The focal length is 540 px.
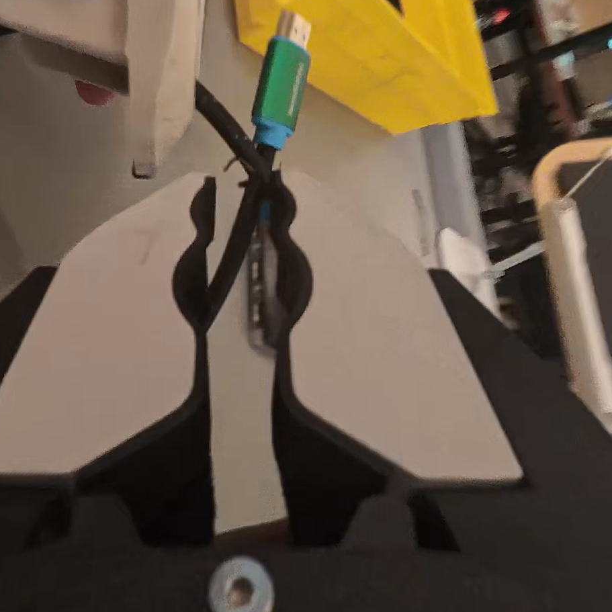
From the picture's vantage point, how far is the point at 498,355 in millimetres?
84

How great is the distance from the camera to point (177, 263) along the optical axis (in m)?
0.093

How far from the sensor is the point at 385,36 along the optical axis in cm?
36.8

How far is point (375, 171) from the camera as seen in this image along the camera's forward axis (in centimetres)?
52.6

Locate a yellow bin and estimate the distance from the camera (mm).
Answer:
[356,6], 324 mm

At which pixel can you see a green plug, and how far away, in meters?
[283,82], 0.159 meters

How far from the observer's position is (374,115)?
0.519m

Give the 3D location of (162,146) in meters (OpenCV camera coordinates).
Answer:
(-0.041, -0.047, 0.145)

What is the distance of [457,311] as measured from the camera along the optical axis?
0.090 m

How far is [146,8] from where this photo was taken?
12.3 cm

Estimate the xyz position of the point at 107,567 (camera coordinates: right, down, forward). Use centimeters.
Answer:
(-1.9, 2.4, 5.4)

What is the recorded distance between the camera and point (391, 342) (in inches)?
3.30

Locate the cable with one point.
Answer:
[230,257]

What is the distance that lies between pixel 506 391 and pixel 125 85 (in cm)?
14.3
